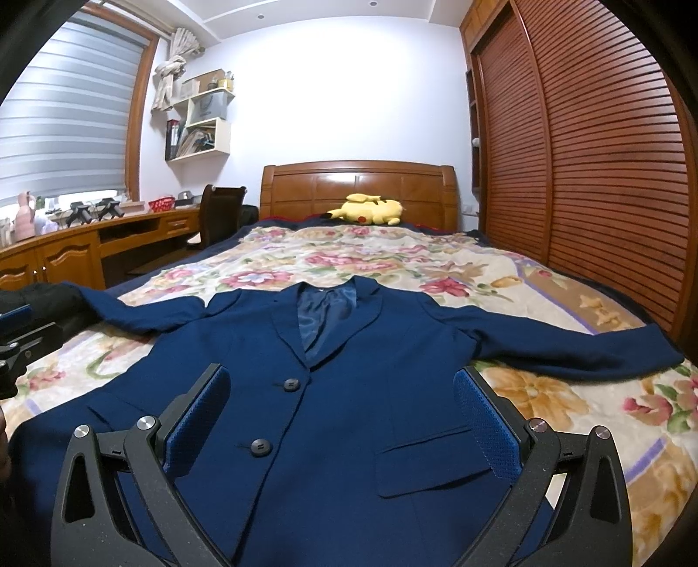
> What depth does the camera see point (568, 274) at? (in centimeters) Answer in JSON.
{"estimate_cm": 64.1}
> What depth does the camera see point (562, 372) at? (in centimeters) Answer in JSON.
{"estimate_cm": 26.1}
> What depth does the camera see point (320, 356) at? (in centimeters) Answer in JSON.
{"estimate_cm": 35.5}
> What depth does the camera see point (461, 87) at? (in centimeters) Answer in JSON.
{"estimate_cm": 157.6}
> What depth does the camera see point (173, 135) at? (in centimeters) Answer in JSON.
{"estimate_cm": 169.1}
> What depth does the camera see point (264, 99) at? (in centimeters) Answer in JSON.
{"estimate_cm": 178.2}
